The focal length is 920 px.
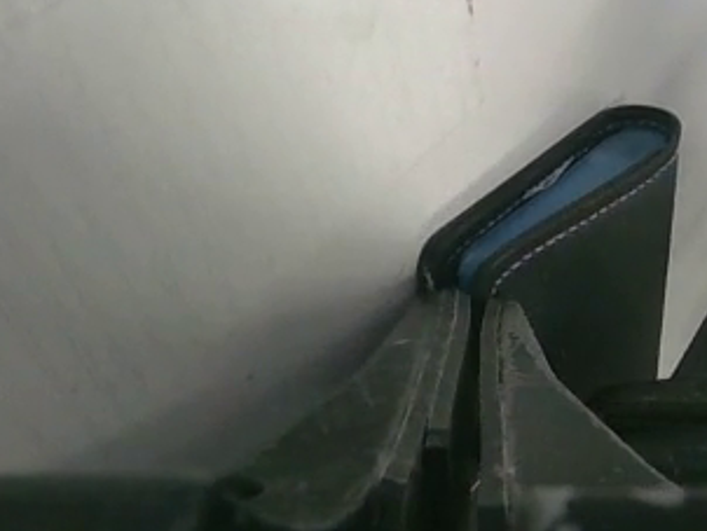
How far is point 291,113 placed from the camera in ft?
0.37

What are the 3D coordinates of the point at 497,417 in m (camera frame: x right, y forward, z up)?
(0.015, 0.092, -0.015)

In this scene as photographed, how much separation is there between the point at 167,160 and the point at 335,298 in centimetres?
4.0

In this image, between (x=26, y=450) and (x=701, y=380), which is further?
(x=701, y=380)

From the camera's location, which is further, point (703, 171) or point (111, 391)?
point (703, 171)

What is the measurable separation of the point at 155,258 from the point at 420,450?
3.7 cm

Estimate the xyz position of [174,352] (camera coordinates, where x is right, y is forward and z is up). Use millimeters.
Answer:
(-20, 111, -10)

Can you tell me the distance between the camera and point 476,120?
148 millimetres

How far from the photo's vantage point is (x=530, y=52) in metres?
0.15

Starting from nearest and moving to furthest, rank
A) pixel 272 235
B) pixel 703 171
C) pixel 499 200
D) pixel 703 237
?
pixel 272 235 → pixel 499 200 → pixel 703 171 → pixel 703 237

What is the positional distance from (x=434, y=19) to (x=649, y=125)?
7.1cm

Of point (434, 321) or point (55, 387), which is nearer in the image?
point (55, 387)

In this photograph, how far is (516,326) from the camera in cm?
12.2

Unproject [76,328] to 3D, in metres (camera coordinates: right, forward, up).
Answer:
(-0.028, 0.099, -0.006)

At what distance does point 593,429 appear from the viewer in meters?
0.09

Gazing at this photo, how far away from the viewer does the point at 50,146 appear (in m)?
0.09

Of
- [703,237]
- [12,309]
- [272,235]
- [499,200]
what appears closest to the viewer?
[12,309]

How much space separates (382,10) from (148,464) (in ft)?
0.21

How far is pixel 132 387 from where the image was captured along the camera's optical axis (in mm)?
108

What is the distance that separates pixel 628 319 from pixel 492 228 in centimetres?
4.9

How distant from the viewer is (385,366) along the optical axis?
0.11m

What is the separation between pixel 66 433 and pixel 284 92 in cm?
4.5

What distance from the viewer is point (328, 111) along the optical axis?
118mm
